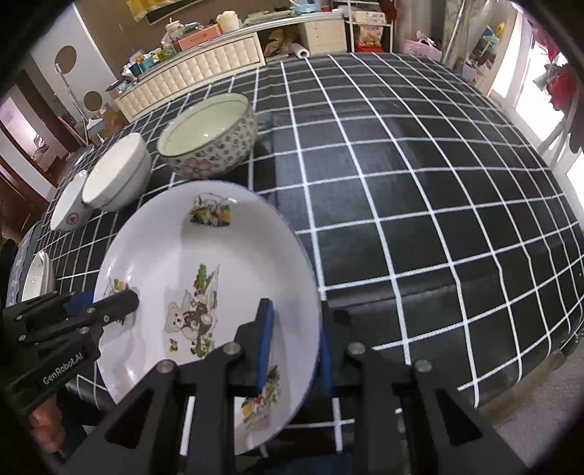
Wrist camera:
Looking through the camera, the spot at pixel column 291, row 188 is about 19.2 cm away.
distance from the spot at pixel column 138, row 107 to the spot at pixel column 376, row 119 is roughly 181.8 cm
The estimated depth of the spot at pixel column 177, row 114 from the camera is 32.2 cm.
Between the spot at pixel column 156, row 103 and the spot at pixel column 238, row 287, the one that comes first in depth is the spot at pixel column 238, row 287.
